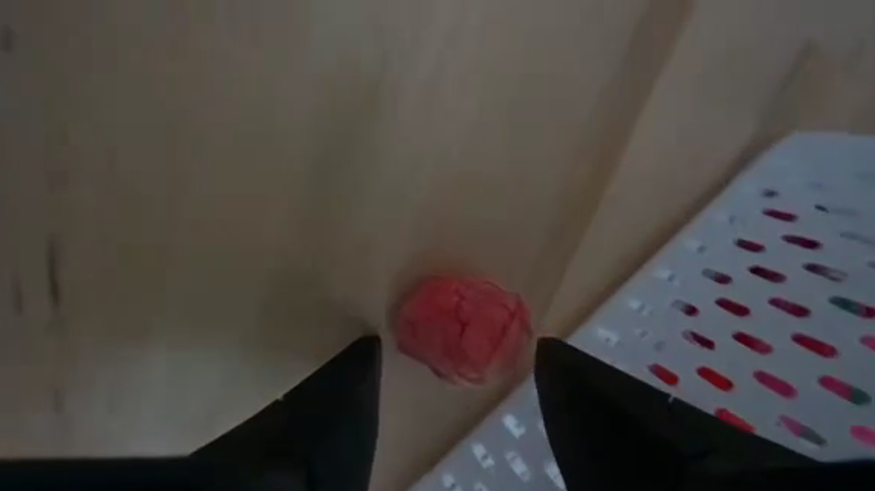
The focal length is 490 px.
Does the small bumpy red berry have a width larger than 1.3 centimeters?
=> yes
